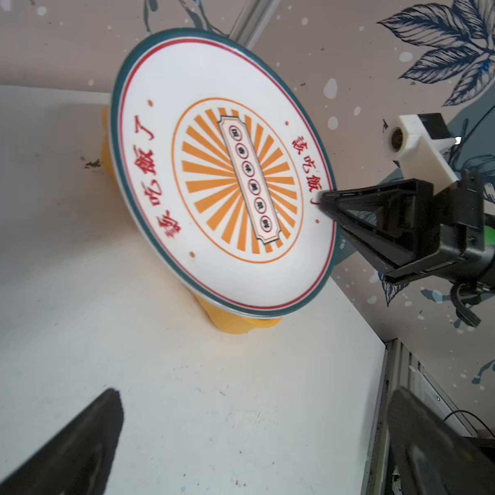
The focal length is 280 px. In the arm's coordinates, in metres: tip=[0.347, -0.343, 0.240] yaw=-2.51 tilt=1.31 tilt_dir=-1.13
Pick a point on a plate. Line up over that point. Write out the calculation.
Plate: at (224, 174)
Spot straight below the gripper: (88, 484)
Offset right in the picture: about -0.017 m, ignoring height (the point only appears right of the landing spot because of the viewpoint)
Offset up in the picture: about 0.124 m
Picture right, in the arm's axes = (cos(yaw), sin(yaw)) = (cos(-2.51), sin(-2.51)) = (-0.807, -0.590)
Picture up, in the arm's axes = (-sin(yaw), cos(yaw)) = (0.590, -0.807)
Move = offset right * picture right + offset up * picture up = -0.017 * (-0.807, -0.590) + 0.124 * (0.590, -0.807) = (0.087, -0.090) m
Target = tip + move = (0.347, -0.343) + (0.087, -0.090) = (0.434, -0.433) m
Distance to move = sqrt(0.087^2 + (-0.090)^2) = 0.125 m
Lined up already (within 0.02 m)? 0.125 >= 0.02, so no
